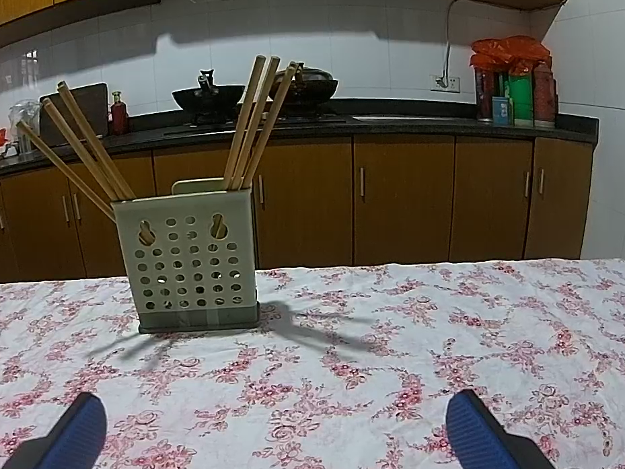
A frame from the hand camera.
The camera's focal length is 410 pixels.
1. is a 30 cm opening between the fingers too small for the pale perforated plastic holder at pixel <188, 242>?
No
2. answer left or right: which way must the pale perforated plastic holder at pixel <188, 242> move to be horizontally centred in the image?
right
